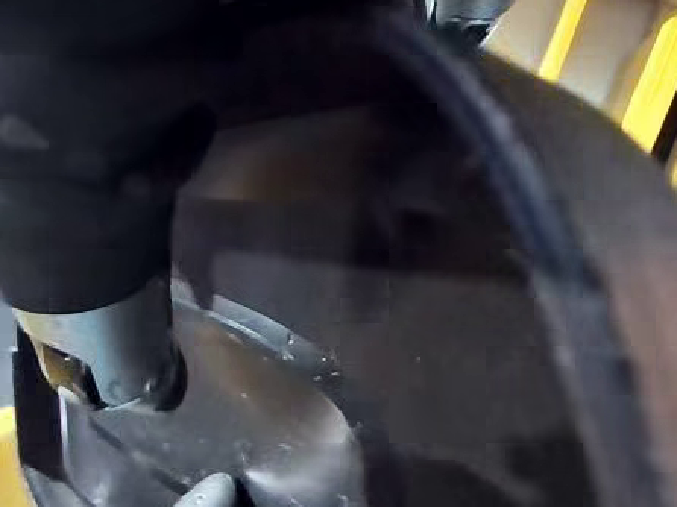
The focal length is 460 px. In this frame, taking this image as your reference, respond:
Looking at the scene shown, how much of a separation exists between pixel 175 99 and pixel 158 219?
0.071 feet

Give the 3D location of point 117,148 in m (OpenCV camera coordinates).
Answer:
(-0.030, -0.014, 0.059)

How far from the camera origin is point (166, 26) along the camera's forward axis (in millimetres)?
52

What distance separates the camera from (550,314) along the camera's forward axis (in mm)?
71

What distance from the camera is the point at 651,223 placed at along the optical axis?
0.068 m

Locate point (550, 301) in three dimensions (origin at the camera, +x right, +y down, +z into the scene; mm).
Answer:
(29, 7, 69)

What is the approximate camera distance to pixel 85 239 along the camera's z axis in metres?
0.069

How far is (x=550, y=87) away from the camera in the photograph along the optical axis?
6.9cm

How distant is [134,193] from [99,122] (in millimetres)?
14

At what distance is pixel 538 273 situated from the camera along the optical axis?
70 millimetres

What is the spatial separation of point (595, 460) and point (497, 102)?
0.157 ft

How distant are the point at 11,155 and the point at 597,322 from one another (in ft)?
0.254

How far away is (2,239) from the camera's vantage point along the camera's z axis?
0.063 m

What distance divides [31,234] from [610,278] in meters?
0.080

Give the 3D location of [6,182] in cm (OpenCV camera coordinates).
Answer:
(-4.6, -1.0, 5.8)

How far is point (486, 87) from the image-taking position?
0.201ft

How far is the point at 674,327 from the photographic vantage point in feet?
0.204

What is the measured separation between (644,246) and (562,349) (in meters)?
0.017
